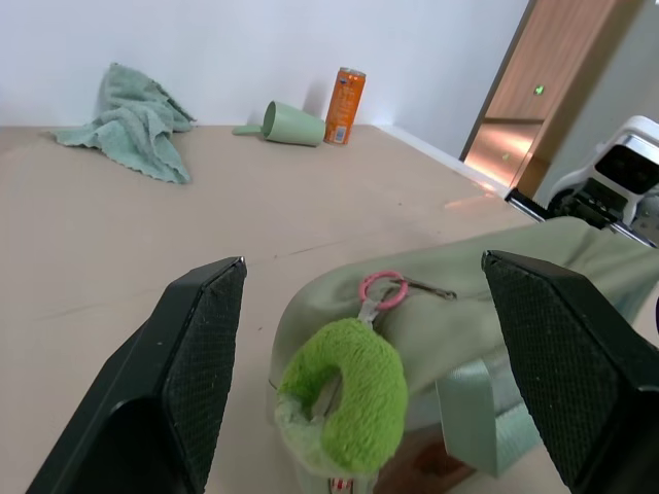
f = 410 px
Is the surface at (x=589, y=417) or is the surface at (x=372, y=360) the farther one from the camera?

the surface at (x=372, y=360)

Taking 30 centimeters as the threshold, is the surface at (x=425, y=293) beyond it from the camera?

no

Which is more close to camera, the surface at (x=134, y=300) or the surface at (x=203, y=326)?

the surface at (x=203, y=326)

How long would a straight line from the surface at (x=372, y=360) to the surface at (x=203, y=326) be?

6.7 centimeters

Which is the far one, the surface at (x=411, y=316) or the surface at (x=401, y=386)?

the surface at (x=411, y=316)

